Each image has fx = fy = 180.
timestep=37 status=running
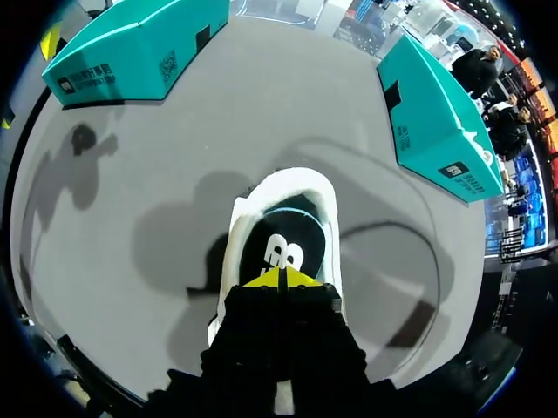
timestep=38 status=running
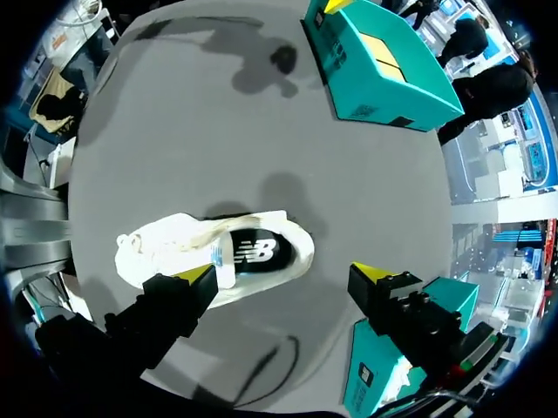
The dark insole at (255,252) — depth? Measured from the camera, the dark insole at (255,252) is 23 centimetres away.
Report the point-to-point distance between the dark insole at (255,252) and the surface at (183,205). Measured in 3D, the distance from the dark insole at (255,252) to the surface at (183,205) is 13 centimetres.
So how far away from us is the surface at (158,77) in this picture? The range from the camera to the surface at (158,77) is 26 centimetres.
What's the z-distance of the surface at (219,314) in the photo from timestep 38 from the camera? The surface at (219,314) in the photo from timestep 38 sits 25 centimetres from the camera.
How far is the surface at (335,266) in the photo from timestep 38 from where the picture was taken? The z-distance from the camera to the surface at (335,266) in the photo from timestep 38 is 29 centimetres.
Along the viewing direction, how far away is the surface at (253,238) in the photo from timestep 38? As far as I can tell, the surface at (253,238) in the photo from timestep 38 is 23 centimetres from the camera.
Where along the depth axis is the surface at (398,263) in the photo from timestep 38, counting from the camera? Along the camera's viewing axis, the surface at (398,263) in the photo from timestep 38 is 31 centimetres out.
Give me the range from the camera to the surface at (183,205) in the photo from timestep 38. From the lens, the surface at (183,205) in the photo from timestep 38 is about 26 centimetres away.
